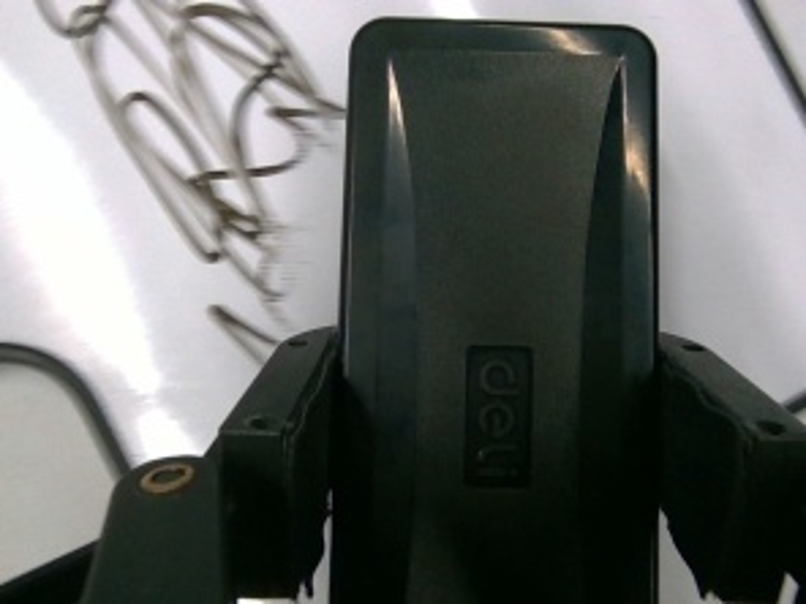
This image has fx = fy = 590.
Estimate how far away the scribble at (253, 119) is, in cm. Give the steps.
Physical span: about 3.8 cm
Endpoints: (147, 180), (313, 86)
Span in pixels = sqrt((313 - 147)^2 + (180 - 86)^2) = 191 px
Depth = focal length * physical span / span in pixels = 590 * 3.8 / 191 = 11.7 cm
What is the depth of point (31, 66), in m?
0.12
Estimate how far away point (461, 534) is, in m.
0.08
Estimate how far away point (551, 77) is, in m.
0.08
